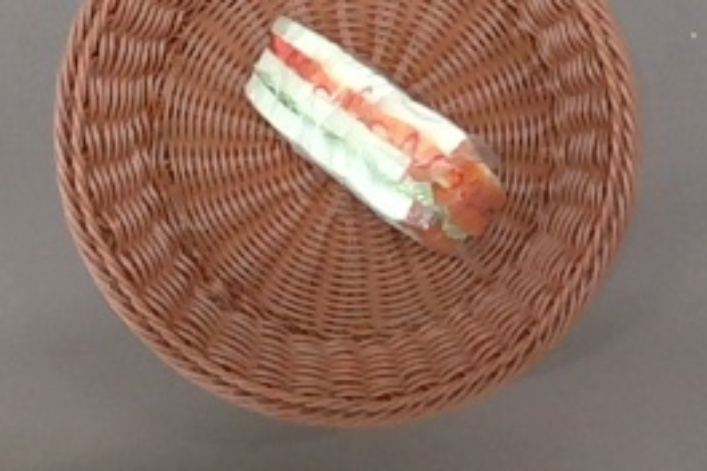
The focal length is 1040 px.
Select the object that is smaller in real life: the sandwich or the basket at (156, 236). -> the sandwich
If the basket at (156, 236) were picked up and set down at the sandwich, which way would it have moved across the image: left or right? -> right
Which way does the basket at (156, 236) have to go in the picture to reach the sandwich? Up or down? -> up
